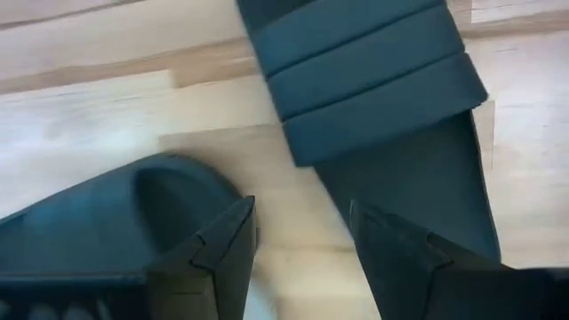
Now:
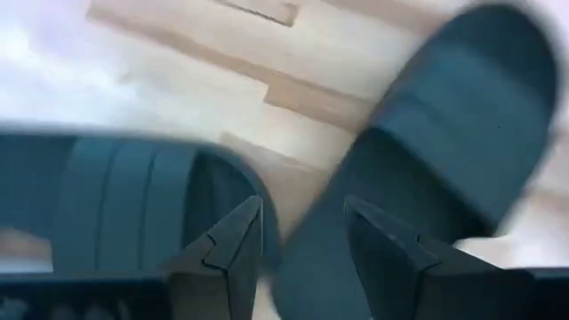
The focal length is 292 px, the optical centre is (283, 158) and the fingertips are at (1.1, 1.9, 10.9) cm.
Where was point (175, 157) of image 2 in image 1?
[116, 187]
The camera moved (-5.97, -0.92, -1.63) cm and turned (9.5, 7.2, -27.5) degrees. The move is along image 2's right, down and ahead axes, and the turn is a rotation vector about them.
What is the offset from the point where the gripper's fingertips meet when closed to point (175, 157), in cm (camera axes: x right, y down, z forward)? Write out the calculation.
Match in image 1: (116, 187)
Lens distortion: small
Corrected for the turn = (116, 187) rotated by (-9.5, -7.2, 27.5) degrees = (57, 141)
Shift in x = 57 - 175 = -118 px
Pixels from centre = 57 - 283 = -226 px
Depth = (focal length * move right - pixels from centre * move ahead) / shift = (292 * (-5.97) - (-226) * (-1.63)) / (-118) = (-1743.24 - 368.38) / (-118) = -2111.62 / (-118) = 17.9 cm
Right of the camera = (x - centre x) * depth / focal length = (175 - 283) * 17.9 / 292 = -6.6 cm
Down from the camera = (y - centre y) * depth / focal length = (157 - 158) * 17.9 / 292 = -0.1 cm
Offset = (right, down, depth) - fingertips = (-6.6, -0.1, 17.9) - (1.1, 1.9, 10.9) = (-7.7, -2.0, 7.0) cm
Between the fingers? no
